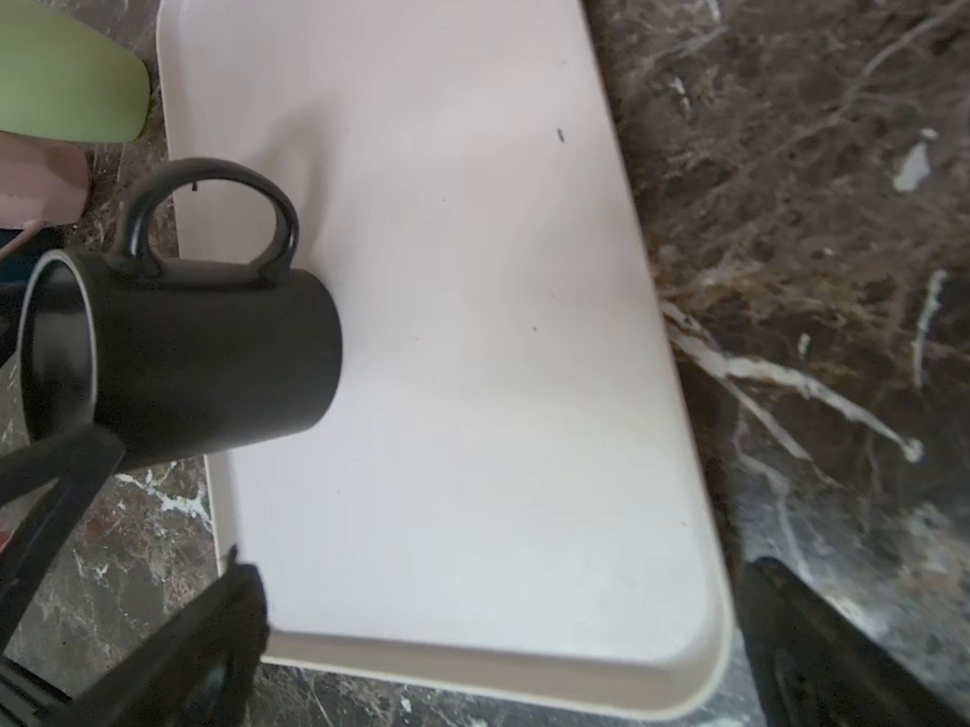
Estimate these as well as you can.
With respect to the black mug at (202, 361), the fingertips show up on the right side of the frame.
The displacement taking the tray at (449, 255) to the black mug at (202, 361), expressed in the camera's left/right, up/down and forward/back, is 9.3 cm to the left, 3.9 cm down and 1.5 cm back.
